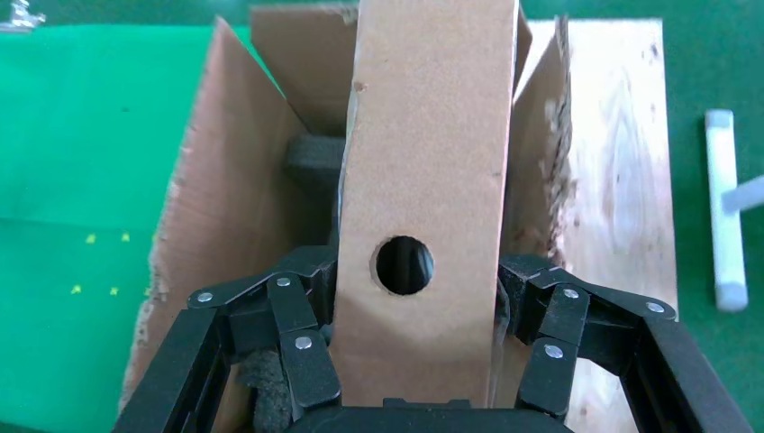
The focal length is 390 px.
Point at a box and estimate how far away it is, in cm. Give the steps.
Pixel: (423, 162)
Edge pixels: (342, 195), (502, 207)
Span in pixels = √((502 − 342)² + (207 − 195)²) = 160 px
Real span ≈ 4.8 cm
Depth = focal length × real span ÷ span in pixels = 390 × 4.8 ÷ 160 = 11.7 cm
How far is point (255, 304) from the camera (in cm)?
11.0
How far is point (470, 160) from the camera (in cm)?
11.7
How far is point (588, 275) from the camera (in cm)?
45.8
